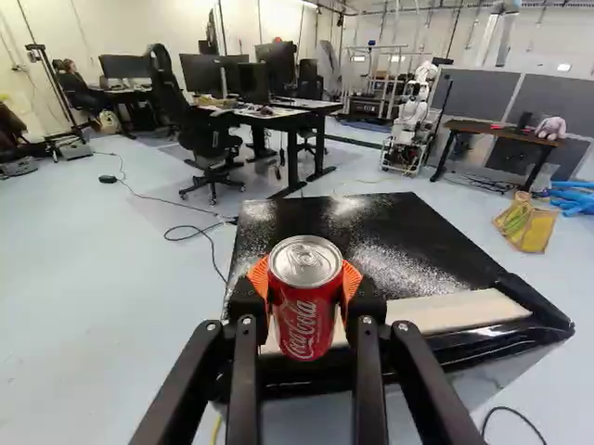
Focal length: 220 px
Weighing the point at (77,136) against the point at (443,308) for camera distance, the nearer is the point at (443,308).
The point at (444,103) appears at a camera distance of 8 feet.
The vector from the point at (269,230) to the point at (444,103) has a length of 10 feet.
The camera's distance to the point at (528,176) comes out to 9 feet.
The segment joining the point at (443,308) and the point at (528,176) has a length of 12 feet.
